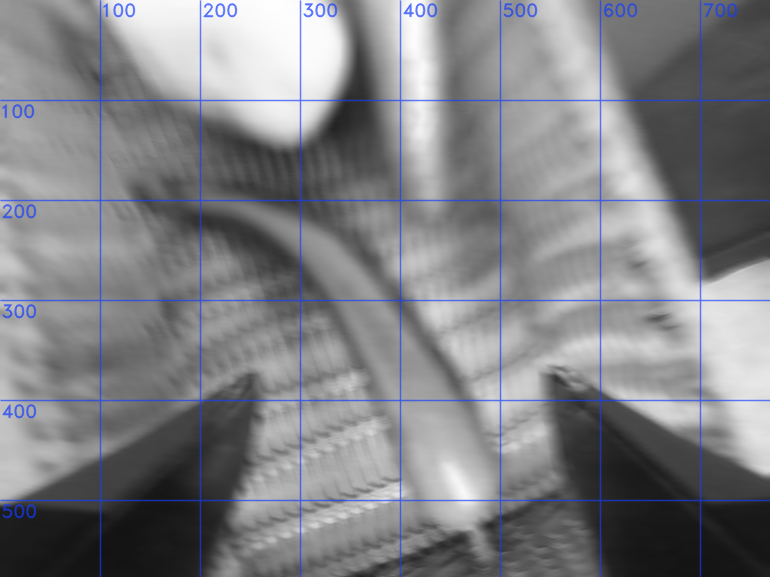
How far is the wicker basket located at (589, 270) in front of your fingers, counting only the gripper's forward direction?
7.4 cm.

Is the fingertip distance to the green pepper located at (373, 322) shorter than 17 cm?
Yes.

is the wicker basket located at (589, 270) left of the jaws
No.

